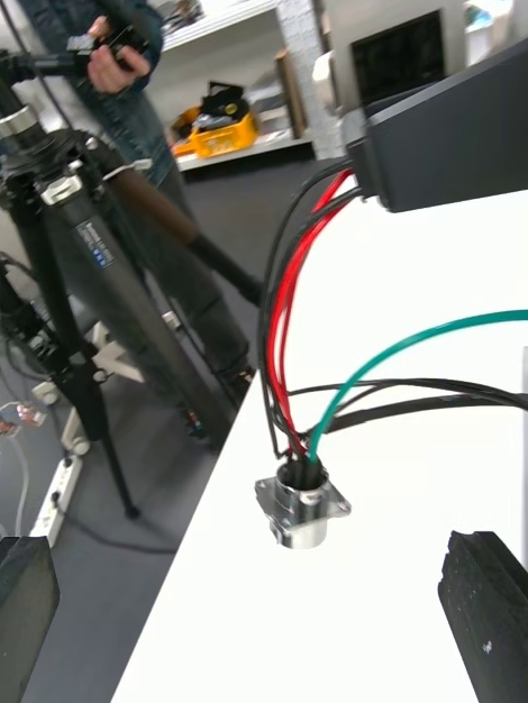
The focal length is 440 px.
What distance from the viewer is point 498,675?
0.08 meters

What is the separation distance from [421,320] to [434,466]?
181 millimetres

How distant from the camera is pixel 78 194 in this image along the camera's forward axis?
526mm

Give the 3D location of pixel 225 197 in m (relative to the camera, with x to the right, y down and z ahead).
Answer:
(-0.218, -0.873, 2.478)

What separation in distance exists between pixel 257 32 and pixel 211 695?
2.81 metres

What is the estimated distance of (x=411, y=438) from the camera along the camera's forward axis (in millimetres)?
403

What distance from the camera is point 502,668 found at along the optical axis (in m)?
0.08

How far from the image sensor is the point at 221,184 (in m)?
2.63

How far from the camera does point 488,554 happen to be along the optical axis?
0.312ft

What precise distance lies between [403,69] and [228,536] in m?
1.68

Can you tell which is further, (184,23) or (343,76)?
(184,23)

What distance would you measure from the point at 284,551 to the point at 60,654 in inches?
36.95

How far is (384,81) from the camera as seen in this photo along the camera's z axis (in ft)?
5.05

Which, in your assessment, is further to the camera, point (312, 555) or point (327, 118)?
point (327, 118)

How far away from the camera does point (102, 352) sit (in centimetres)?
176.6

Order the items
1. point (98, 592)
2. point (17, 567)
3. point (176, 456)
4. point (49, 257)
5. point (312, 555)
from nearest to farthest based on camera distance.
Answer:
point (17, 567) → point (312, 555) → point (49, 257) → point (98, 592) → point (176, 456)

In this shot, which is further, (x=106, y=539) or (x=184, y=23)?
(x=184, y=23)

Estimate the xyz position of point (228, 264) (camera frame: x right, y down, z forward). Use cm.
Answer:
(-6.9, -17.0, 85.9)

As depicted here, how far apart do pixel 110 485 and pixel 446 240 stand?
3.843 ft

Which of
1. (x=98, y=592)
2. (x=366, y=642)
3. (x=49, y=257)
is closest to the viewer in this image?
(x=366, y=642)

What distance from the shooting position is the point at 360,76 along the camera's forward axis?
1.53 m

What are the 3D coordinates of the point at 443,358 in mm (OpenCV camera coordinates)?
(183, 7, 452)

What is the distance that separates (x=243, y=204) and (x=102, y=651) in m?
2.01
